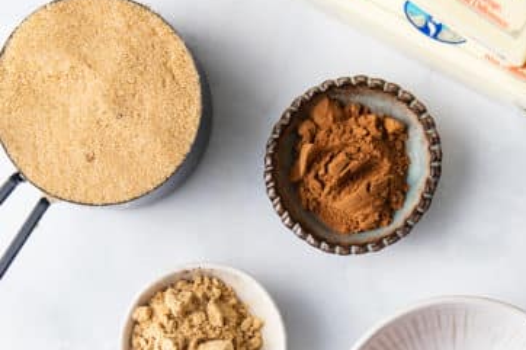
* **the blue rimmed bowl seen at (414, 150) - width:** 3 in
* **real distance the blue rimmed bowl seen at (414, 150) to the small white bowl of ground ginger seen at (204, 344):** 5 in
